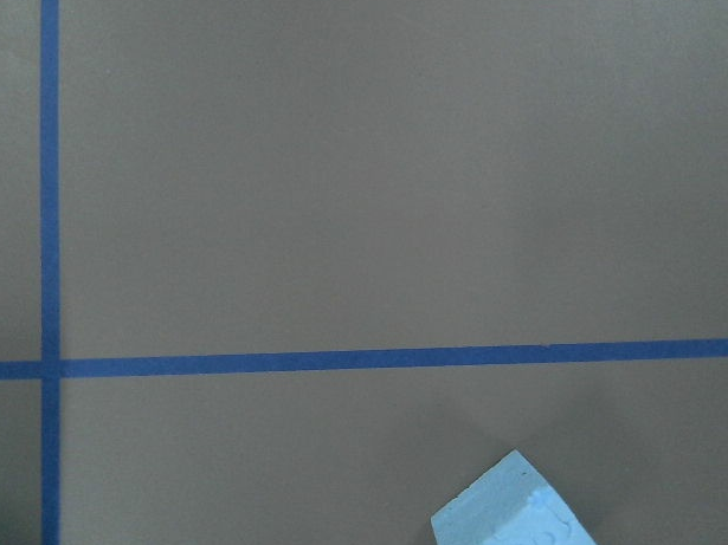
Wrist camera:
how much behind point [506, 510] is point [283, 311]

About 49 millimetres.

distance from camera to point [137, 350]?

About 300 millimetres.

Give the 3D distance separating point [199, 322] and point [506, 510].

About 183 millimetres.

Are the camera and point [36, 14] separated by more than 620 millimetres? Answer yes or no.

No.

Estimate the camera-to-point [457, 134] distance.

About 307 millimetres.

